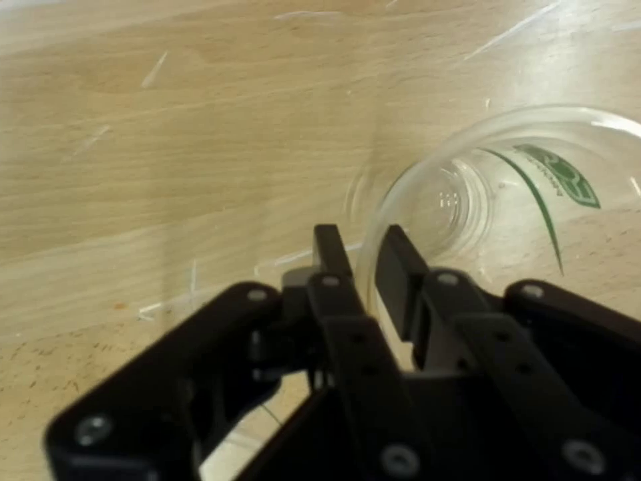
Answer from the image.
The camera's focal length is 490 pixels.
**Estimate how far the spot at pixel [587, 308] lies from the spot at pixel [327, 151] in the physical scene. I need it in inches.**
5.0 in

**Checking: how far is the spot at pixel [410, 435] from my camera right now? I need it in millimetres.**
72 mm

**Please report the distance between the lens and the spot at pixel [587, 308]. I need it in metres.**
0.116 m

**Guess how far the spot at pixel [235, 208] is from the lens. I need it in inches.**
8.5 in

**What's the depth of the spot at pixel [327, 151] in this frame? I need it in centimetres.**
21.5 cm

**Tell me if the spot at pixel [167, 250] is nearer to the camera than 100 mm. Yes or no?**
No

